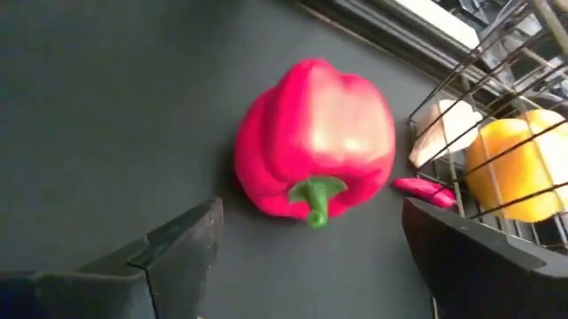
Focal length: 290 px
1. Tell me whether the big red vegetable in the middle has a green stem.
Yes, it has a green stem.
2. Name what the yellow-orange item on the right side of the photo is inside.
a wire basket
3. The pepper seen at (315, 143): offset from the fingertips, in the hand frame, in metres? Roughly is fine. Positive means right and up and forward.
(+0.00, +0.02, +0.02)
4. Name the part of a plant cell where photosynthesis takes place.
the chloroplast
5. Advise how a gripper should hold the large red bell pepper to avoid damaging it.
gently, around its sides
